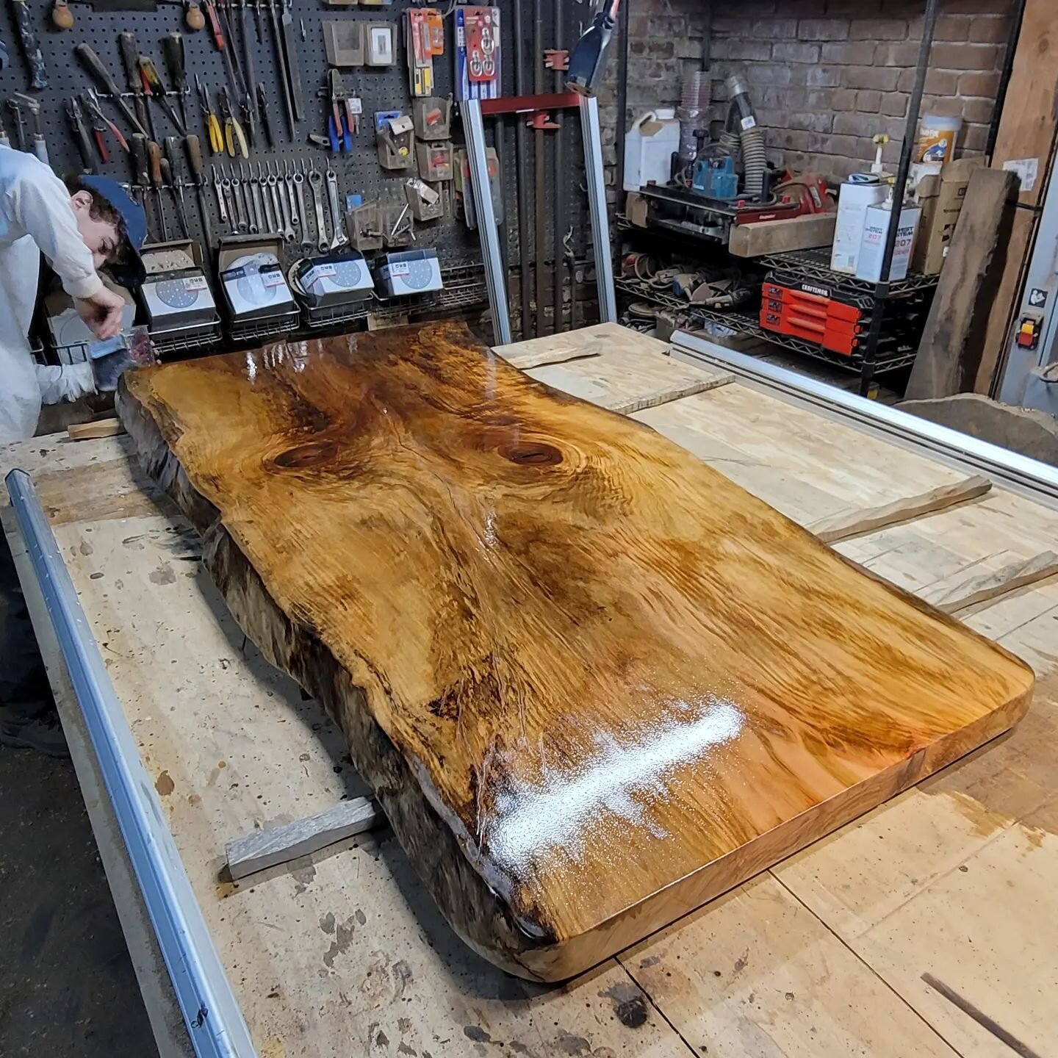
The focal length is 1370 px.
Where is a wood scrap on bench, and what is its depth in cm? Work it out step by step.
Location: (965, 289)
Opposite edges: (931, 397), (1001, 170)
Apparent size = sqrt((1001 - 931)^2 + (397 - 170)^2) = 238 px
Physical size ≈ 59.0 cm
Distance = focal length * physical size / apparent size = 1370 * 59.0 / 238 = 339.6 cm
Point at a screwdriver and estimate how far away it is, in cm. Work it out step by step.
Location: (199, 185)
Opposite edges: (190, 136), (207, 255)
Apparent size = sqrt((207 - 190)^2 + (255 - 136)^2) = 120 px
Physical size ≈ 28.6 cm
Distance = focal length * physical size / apparent size = 1370 * 28.6 / 120 = 326.5 cm
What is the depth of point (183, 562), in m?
2.17
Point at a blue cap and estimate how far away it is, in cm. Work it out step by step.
Location: (132, 228)
Opposite edges: (109, 177), (139, 285)
Apparent size = sqrt((139 - 109)^2 + (285 - 177)^2) = 112 px
Physical size ≈ 26.1 cm
Distance = focal length * physical size / apparent size = 1370 * 26.1 / 112 = 319.3 cm
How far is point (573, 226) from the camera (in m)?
4.03
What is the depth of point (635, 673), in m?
1.86
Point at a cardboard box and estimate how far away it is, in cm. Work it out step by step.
Location: (940, 211)
Opposite edges: (921, 271), (959, 159)
Apparent size = sqrt((959 - 921)^2 + (271 - 159)^2) = 118 px
Physical size ≈ 29.4 cm
Distance = focal length * physical size / apparent size = 1370 * 29.4 / 118 = 341.3 cm
